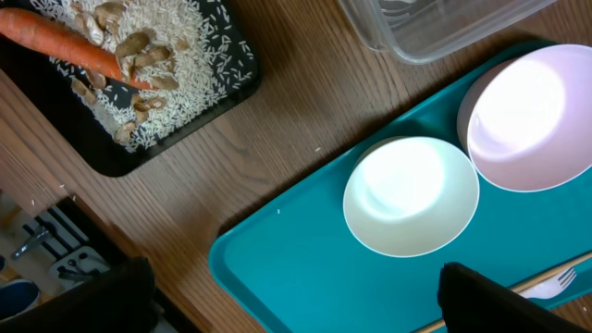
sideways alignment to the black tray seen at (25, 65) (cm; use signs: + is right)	-24.9
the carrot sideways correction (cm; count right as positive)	-21.2
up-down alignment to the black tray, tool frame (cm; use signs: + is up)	3.7
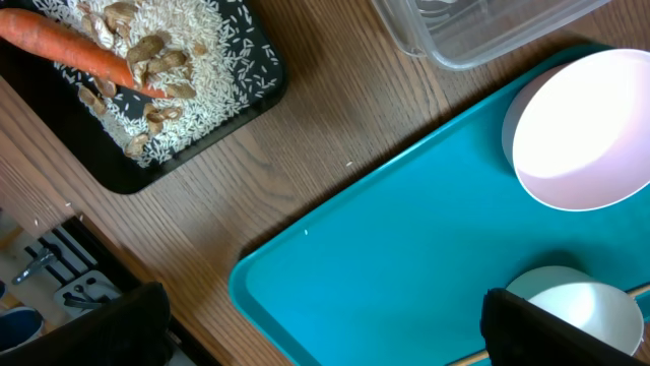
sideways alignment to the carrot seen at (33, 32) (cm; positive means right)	-21.9
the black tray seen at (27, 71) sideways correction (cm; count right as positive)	-24.9
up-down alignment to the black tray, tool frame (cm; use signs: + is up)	3.7
